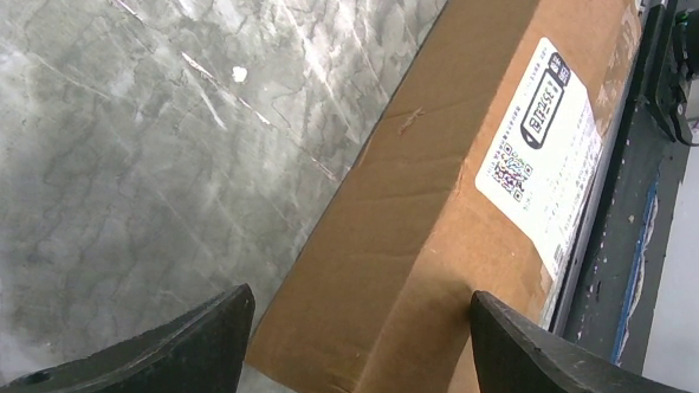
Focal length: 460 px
is the box at <461, 198> right of your jaws? Yes
As pictured, are the gripper fingers to the left or the right of the white label at <539, 162>? Left
